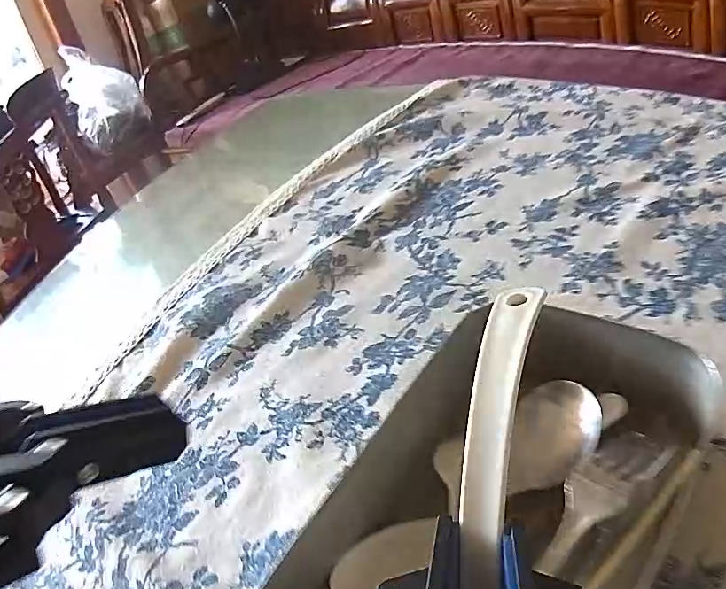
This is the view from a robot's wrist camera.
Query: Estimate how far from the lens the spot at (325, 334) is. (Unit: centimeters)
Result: approximately 36.8 cm
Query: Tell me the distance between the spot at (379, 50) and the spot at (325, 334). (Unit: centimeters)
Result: approximately 138.8 cm
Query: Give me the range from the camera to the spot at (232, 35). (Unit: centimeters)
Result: approximately 169.4 cm
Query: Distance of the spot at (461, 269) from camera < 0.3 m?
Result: no
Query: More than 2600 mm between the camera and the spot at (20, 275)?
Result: no
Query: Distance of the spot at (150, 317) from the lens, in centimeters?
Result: approximately 48.6 cm
